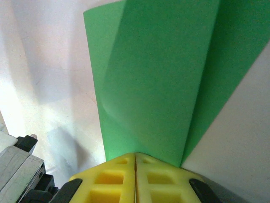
viewer distance to the broad green sheet located at (160, 80)	6.7cm.
camera depth of the point at (149, 110)	7.5cm.
the point at (68, 21) or the point at (229, 195) in front	The point at (229, 195).
the point at (7, 116) depth estimate	47.3cm.
the point at (103, 71) depth	9.0cm.
distance the point at (103, 71) to the broad green sheet located at (160, 80)	3.7cm.
the point at (71, 88) camera depth	12.8cm.
